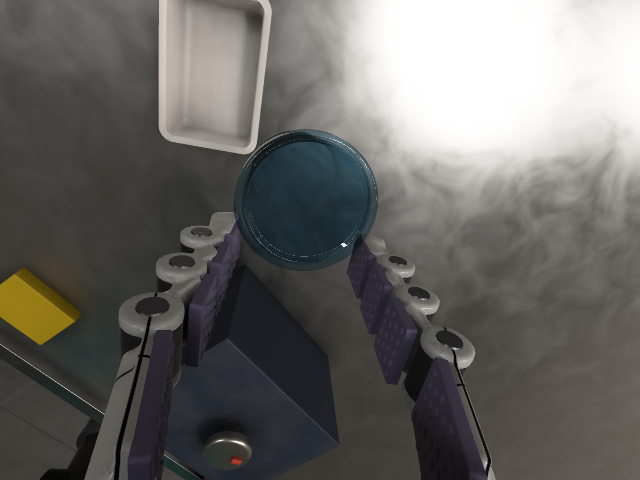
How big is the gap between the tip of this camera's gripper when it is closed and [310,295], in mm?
290

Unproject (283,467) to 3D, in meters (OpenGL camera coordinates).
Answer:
(-0.039, -0.242, -0.368)

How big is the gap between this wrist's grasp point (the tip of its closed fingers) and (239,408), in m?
0.240

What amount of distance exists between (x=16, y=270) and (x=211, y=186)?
0.245 metres

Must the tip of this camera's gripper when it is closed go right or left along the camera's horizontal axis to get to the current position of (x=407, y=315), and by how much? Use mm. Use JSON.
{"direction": "right", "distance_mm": 37}

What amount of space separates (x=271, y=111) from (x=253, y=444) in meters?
0.333

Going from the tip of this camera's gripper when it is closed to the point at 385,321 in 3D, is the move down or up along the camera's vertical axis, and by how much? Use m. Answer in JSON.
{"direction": "down", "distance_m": 0.018}

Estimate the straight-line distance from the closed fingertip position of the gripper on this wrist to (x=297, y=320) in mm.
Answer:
314

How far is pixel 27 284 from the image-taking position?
0.379 m

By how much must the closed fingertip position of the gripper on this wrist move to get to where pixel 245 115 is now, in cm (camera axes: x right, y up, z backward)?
(-6.3, 13.0, -18.5)

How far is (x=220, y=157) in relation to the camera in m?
0.353

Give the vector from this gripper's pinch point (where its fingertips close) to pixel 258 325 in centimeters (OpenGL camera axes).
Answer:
(-5.3, -7.7, -20.1)

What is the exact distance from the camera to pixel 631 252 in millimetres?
442

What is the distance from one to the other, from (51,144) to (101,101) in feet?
0.225

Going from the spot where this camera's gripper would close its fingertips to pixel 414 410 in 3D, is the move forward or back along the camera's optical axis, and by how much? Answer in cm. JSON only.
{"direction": "back", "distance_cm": 5.0}

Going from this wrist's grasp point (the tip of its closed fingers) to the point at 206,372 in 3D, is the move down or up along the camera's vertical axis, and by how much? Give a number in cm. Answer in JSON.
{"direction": "down", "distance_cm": 10.6}

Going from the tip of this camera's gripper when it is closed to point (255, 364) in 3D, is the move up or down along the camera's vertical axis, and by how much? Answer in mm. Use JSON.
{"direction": "down", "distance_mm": 100}

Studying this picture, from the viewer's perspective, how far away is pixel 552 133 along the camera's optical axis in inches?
14.51

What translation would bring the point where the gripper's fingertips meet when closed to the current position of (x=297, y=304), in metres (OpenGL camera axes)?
(-0.019, -0.072, -0.288)

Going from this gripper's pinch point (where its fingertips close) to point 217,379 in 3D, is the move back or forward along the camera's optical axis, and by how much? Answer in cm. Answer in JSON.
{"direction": "forward", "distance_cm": 15.9}
